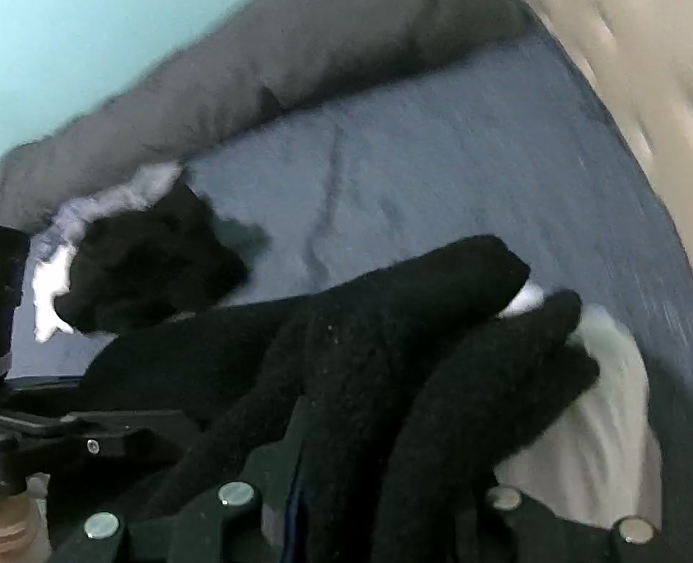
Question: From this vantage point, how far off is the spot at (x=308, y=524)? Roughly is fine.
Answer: About 8 centimeters

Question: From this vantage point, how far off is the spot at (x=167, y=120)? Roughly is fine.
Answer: About 90 centimeters

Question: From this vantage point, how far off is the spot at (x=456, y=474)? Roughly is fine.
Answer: About 8 centimeters

